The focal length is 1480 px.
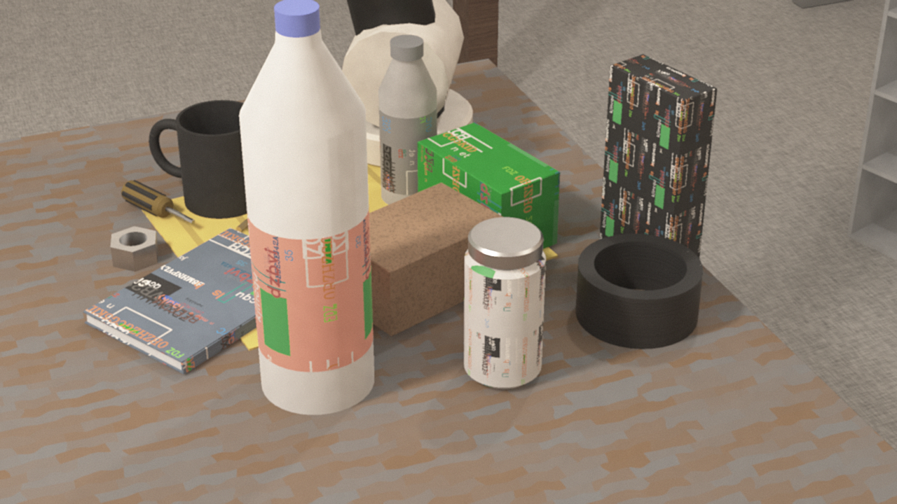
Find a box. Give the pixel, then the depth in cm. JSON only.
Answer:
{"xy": [656, 152], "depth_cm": 123.0}

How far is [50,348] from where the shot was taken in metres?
1.192

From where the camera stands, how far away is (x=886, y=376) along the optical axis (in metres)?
2.167

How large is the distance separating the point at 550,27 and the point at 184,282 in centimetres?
213.8

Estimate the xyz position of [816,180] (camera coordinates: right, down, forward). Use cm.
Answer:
(66.7, -13.0, 267.7)

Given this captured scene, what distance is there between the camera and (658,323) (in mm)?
1179

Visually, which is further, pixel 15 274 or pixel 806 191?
pixel 806 191

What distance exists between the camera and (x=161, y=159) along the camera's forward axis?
4.573 ft

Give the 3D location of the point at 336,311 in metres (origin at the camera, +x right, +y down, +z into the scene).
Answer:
(-0.081, 0.044, 1.075)

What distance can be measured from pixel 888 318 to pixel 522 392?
1313mm

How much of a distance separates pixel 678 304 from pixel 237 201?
42.8cm

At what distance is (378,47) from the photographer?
1390 millimetres

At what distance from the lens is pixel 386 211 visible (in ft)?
4.106

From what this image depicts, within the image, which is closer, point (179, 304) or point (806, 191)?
point (179, 304)

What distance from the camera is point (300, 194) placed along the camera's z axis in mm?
1018

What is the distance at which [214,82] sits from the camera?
3.033 meters

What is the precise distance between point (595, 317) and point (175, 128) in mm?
442

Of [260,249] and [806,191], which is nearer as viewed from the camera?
[260,249]
